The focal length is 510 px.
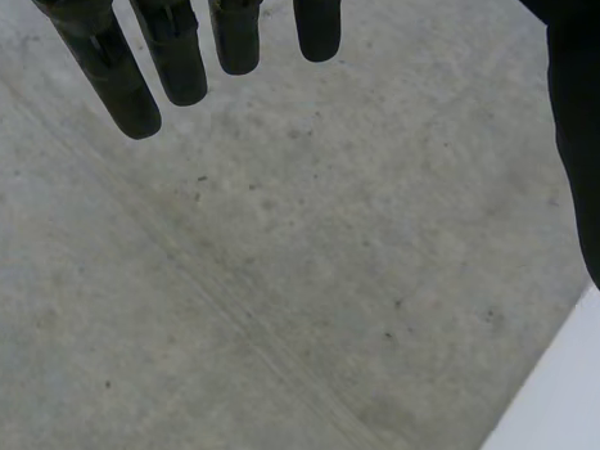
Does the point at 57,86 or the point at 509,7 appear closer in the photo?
the point at 57,86

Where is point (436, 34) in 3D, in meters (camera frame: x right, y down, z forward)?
(0.206, -0.288, 0.761)

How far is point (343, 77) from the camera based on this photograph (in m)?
0.689

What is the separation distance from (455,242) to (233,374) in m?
0.311

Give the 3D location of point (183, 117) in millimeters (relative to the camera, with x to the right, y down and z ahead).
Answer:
(-137, -127, 615)

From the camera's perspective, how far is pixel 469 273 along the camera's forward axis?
602 millimetres

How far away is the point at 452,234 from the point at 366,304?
152 millimetres

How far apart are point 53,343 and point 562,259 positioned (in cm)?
59.9

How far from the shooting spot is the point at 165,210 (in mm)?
561

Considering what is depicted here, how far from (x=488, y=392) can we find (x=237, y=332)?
28.7cm

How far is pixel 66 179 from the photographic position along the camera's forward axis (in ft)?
1.819

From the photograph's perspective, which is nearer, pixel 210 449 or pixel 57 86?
pixel 210 449

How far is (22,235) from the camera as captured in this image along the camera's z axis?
1.709 ft

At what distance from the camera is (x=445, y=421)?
0.521 meters

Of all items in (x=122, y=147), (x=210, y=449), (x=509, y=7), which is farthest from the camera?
(x=509, y=7)

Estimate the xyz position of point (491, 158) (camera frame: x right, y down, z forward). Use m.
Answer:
(0.264, -0.091, 0.683)

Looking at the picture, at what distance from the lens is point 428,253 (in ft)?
1.974

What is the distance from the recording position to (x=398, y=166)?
64.6 centimetres

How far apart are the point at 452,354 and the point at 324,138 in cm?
30.5

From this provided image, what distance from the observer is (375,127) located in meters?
0.665

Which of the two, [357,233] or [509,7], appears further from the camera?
[509,7]

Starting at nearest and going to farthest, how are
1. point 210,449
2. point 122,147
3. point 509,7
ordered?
point 210,449, point 122,147, point 509,7

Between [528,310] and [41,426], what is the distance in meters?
0.534
